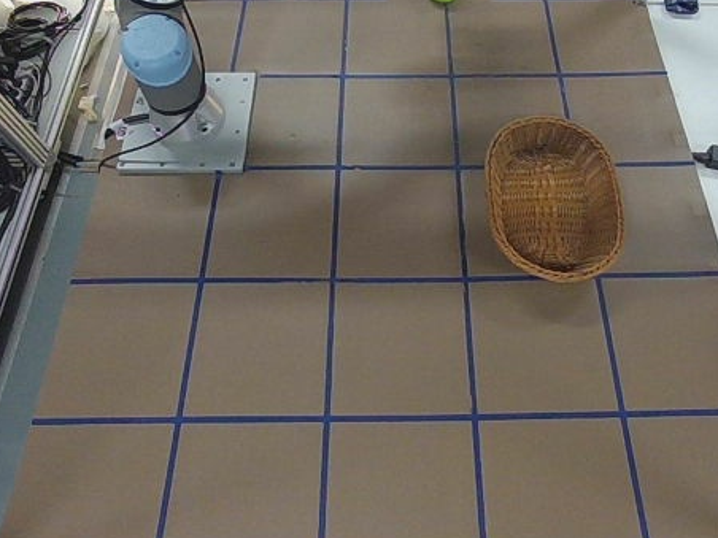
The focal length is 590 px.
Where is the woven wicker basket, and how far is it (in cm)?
(555, 194), 112.7 cm
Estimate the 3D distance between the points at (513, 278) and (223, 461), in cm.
57.0
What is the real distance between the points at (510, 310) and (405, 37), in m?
0.68
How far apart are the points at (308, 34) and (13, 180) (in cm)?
121.5
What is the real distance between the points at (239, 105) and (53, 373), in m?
0.61
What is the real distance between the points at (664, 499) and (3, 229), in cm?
193.8
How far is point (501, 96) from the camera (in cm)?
127.1
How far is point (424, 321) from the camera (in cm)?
102.7
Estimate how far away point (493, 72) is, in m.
1.30
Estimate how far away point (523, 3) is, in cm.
140.8
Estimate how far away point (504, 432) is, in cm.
93.3
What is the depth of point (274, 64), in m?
1.31
